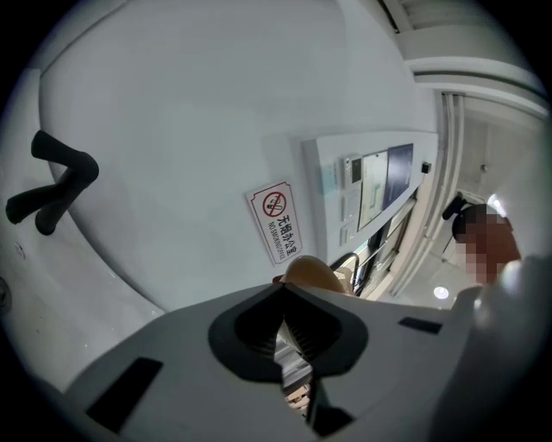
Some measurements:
Who is nearer to the camera, pixel (384, 267) or pixel (224, 224)? Tell me briefly. Looks like pixel (224, 224).
Which of these is closer to the viewer: pixel (387, 240) or pixel (364, 274)? Answer in a sentence. Pixel (387, 240) is in front.
Based on this photo, what's the distance between pixel (364, 274) and pixel (202, 120)? Tell me briefly. approx 2.553 meters
I want to know how far pixel (202, 120) is from the camera. Tell me briefly. 0.182 meters, roughly.
Can you tell me whether pixel (364, 153) or pixel (209, 225) is closer to the camera? Answer in a sentence. Pixel (209, 225) is closer to the camera.
Pixel (384, 267) from pixel (209, 225), distance? Tell me briefly. ~3.961 meters
Between pixel (364, 153) and pixel (224, 224), what's the distance? Tell me briefly. 0.450 meters
